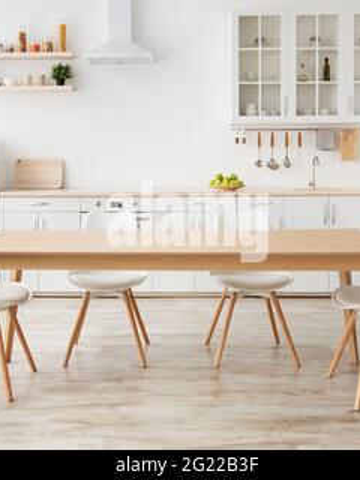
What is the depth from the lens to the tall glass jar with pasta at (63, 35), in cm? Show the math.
Edge pixels: (62, 23), (62, 52)
True span across the line of sight ≈ 25.9 cm
Apparent span = 52 - 23 = 29 px
Focal length ≈ 690 px
Distance from the camera = focal length · true span / apparent span = 690 · 25.9 / 29 = 616.2 cm
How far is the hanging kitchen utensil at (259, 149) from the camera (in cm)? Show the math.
Edge pixels: (258, 132), (258, 167)
True span across the line of sight ≈ 33.1 cm
Apparent span = 167 - 132 = 35 px
Distance from the camera = focal length · true span / apparent span = 690 · 33.1 / 35 = 652.5 cm
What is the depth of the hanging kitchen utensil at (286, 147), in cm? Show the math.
Edge pixels: (287, 131), (287, 168)
True span across the line of sight ≈ 33.9 cm
Apparent span = 168 - 131 = 37 px
Distance from the camera = focal length · true span / apparent span = 690 · 33.9 / 37 = 632.2 cm
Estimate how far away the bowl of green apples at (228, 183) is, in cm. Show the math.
Edge pixels: (208, 183), (244, 184)
True span across the line of sight ≈ 30.2 cm
Apparent span = √((244 - 208)² + (184 - 183)²) = 36 px
Distance from the camera = focal length · true span / apparent span = 690 · 30.2 / 36 = 578.8 cm
